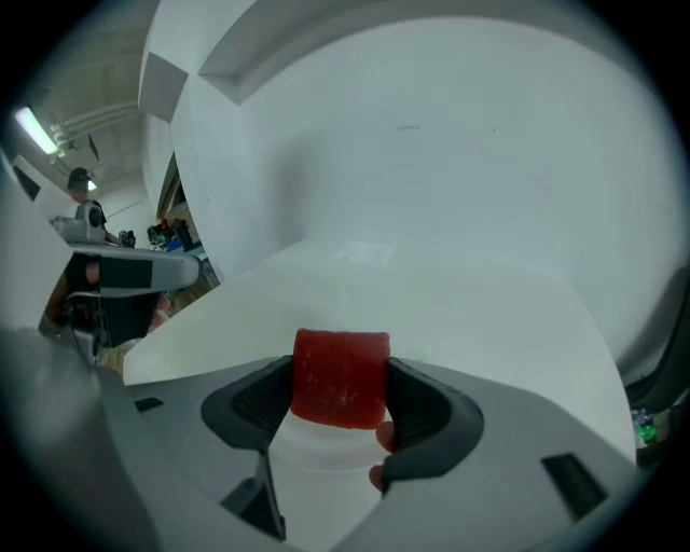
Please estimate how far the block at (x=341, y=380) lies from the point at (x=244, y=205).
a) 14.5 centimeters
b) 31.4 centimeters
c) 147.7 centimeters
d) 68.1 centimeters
d
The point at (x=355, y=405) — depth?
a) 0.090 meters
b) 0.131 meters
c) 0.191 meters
a
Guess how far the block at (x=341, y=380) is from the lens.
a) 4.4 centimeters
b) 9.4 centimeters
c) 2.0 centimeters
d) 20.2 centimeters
b
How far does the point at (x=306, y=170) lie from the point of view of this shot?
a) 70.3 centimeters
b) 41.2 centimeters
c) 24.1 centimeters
b
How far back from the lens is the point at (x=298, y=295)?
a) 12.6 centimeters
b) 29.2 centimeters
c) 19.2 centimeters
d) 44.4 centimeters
b
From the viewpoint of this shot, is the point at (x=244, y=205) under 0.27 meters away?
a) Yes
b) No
b
